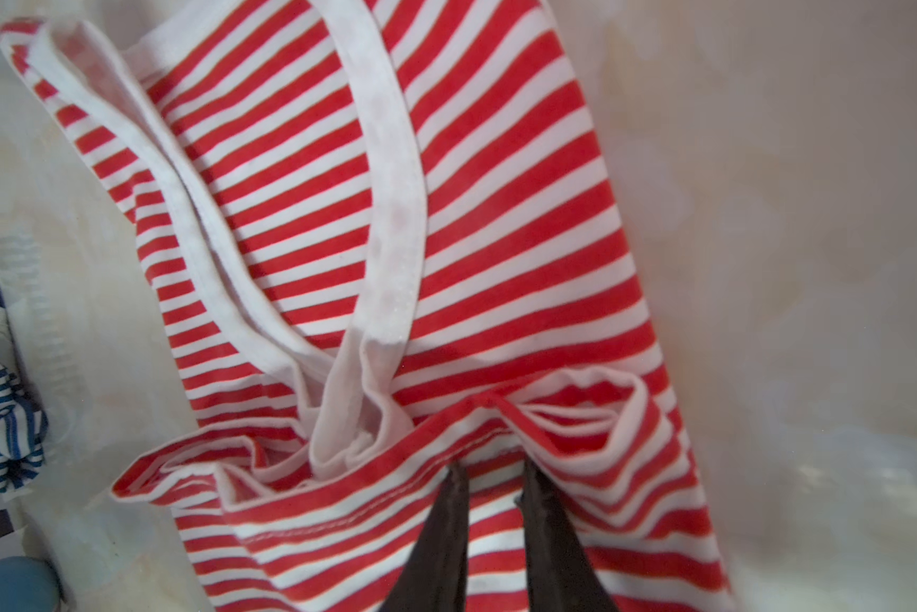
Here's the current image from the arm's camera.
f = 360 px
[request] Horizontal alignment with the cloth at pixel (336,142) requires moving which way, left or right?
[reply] left
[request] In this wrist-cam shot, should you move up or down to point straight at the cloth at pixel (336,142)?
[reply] up
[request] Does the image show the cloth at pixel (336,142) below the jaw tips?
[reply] no
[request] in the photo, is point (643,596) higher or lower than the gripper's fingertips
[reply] lower
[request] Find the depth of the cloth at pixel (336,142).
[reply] 10.5 centimetres
